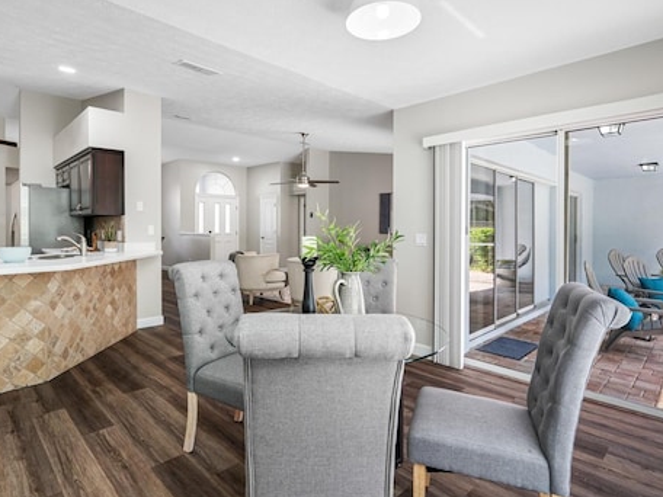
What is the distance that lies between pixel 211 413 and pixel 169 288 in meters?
4.96

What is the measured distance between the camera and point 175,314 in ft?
16.9

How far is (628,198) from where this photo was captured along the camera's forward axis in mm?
3199

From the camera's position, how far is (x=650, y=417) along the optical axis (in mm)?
2840

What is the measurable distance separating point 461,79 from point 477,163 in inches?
41.0

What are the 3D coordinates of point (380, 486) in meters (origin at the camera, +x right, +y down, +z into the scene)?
(0.15, 0.73, 1.25)

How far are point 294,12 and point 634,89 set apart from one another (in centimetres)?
243

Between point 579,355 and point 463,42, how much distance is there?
7.54ft

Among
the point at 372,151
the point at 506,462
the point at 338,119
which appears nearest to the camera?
the point at 506,462

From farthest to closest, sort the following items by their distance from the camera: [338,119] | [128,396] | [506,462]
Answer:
[338,119]
[128,396]
[506,462]

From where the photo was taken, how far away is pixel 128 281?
4.15 metres

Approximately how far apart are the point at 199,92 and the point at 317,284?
3.01m

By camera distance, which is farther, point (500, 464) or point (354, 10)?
point (354, 10)

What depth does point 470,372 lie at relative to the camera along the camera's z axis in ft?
11.8

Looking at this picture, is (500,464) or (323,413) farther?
(500,464)

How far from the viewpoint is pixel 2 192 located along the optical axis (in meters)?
5.43

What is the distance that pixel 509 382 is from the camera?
340 centimetres

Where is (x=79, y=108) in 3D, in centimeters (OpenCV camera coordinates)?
(-313, -174, 454)

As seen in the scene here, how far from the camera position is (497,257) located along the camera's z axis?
4.79 m

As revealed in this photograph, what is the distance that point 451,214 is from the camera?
3.75m

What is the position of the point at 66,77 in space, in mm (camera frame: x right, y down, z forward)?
(-2664, -1716, 3650)

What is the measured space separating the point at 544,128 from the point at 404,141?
1328 mm

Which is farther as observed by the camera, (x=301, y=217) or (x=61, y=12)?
(x=301, y=217)
